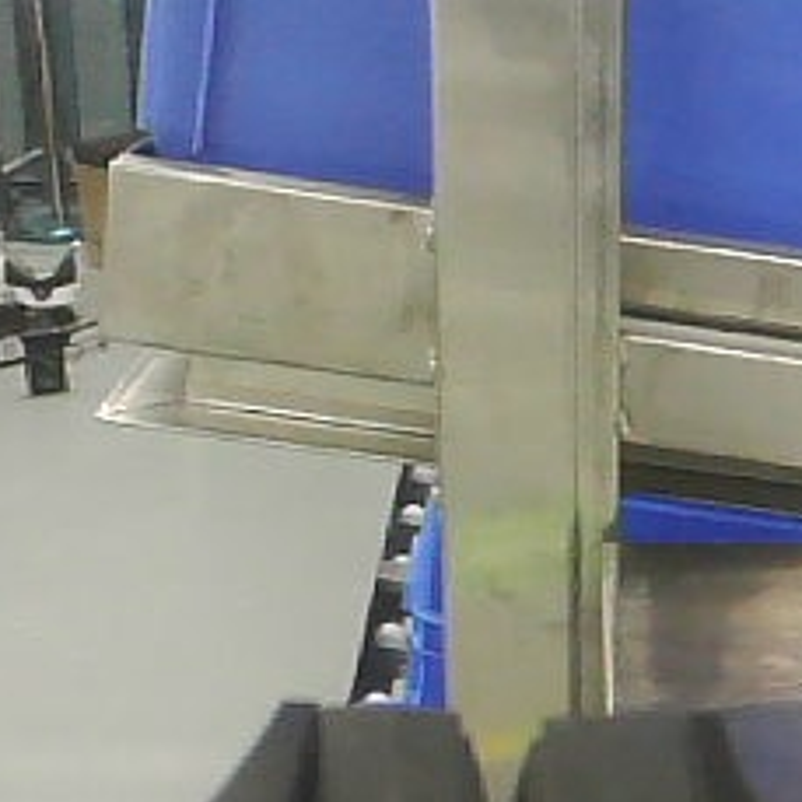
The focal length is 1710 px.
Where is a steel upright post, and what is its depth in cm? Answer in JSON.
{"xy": [527, 187], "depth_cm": 58.4}
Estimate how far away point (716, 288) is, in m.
0.641
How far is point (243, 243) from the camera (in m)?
0.647
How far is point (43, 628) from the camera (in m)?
2.416
